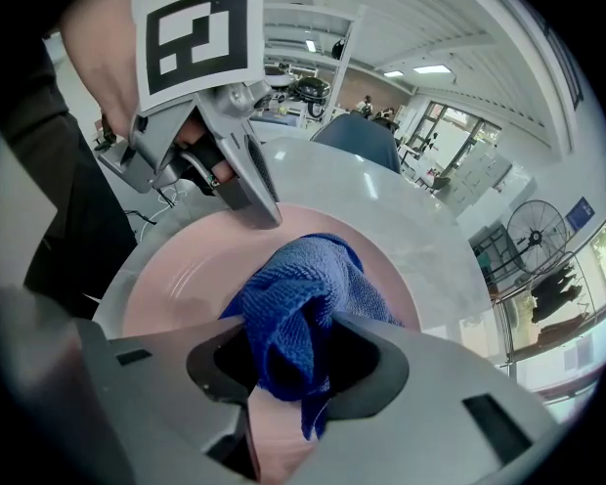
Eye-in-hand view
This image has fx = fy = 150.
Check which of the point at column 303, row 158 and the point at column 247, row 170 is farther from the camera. the point at column 303, row 158
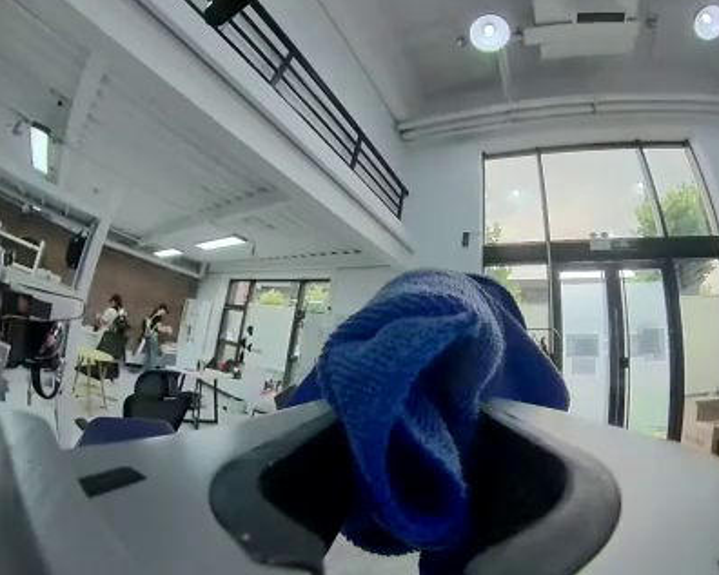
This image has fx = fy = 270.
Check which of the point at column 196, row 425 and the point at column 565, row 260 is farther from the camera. the point at column 196, row 425
